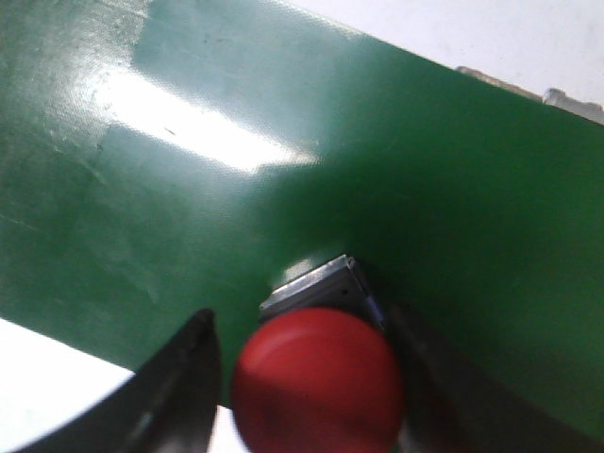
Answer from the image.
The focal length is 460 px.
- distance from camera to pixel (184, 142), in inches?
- The z-distance from the camera to pixel (184, 142) is 6.6 inches.
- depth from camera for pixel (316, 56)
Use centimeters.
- The camera sees pixel (316, 56) at a depth of 16.4 centimeters.
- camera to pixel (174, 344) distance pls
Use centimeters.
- Pixel (174, 344) lies at roughly 9.2 centimeters from the camera.
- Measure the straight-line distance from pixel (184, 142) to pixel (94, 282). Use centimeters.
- A straight line from pixel (184, 142) to pixel (94, 282) would be 6.1 centimeters long.
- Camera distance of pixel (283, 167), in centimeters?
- Pixel (283, 167) appears at a camera distance of 16.7 centimeters.
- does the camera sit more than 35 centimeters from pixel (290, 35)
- No.
